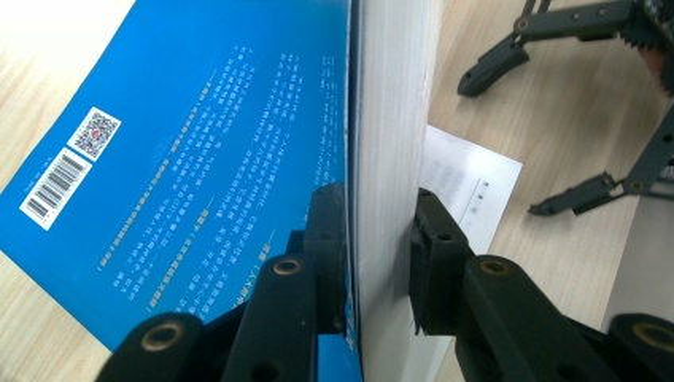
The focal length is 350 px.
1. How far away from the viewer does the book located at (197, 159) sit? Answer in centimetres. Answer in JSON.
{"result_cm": 21.9}
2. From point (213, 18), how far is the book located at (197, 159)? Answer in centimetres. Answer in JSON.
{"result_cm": 10.4}
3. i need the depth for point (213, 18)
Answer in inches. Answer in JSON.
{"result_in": 9.5}
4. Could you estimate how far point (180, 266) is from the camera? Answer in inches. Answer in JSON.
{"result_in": 8.1}
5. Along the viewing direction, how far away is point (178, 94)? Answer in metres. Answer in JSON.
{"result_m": 0.229}
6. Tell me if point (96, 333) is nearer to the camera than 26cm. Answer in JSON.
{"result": true}
